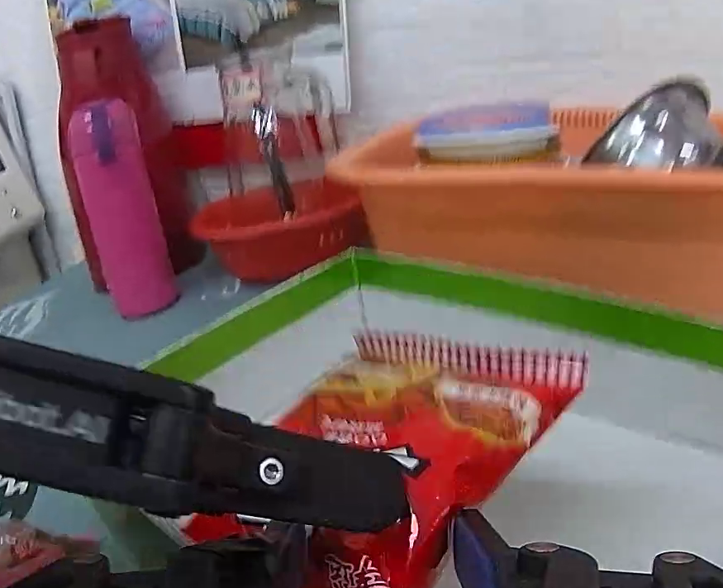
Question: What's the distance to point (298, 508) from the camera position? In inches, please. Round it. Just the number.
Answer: 4

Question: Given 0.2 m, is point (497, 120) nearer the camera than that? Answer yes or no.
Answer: no

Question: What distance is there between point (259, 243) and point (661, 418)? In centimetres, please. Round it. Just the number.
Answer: 35

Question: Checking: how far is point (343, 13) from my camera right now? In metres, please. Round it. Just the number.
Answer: 0.54

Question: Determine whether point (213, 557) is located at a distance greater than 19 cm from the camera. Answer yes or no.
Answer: no

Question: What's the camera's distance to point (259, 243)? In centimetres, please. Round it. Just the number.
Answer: 51

